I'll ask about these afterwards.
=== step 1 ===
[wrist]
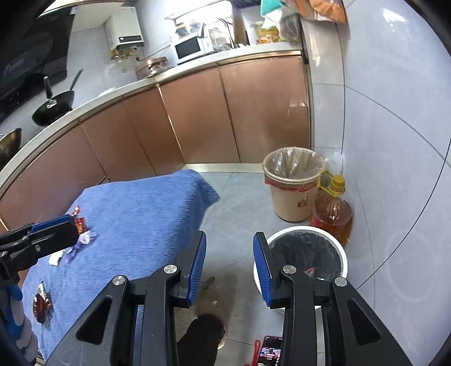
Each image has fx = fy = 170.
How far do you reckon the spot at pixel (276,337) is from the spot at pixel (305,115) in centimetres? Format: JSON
{"estimate_cm": 101.3}

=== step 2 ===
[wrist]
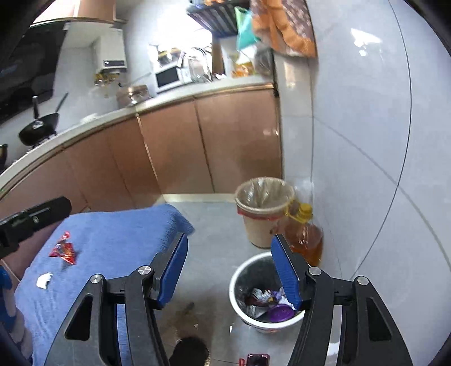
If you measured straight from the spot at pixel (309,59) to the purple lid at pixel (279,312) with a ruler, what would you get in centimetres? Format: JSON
{"estimate_cm": 94.0}

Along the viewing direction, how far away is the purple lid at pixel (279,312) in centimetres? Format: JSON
{"estimate_cm": 45.7}

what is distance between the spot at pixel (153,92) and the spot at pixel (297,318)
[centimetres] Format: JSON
{"estimate_cm": 189.1}

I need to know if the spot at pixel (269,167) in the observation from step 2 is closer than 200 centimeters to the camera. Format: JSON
{"estimate": true}

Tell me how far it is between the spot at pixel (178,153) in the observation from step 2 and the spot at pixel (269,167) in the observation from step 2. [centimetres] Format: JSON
{"estimate_cm": 59.6}

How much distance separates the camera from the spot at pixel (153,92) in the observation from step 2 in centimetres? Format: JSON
{"estimate_cm": 138.0}

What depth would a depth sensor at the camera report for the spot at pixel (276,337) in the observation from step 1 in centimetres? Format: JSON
{"estimate_cm": 42.0}

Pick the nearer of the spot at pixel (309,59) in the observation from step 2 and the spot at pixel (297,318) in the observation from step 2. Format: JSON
{"estimate": "spot at pixel (297,318) in the observation from step 2"}

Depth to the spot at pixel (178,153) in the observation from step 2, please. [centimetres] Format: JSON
{"estimate_cm": 109.7}

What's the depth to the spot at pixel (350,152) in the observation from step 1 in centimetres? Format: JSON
{"estimate_cm": 54.4}

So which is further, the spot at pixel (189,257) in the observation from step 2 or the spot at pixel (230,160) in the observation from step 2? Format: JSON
{"estimate": "spot at pixel (230,160) in the observation from step 2"}

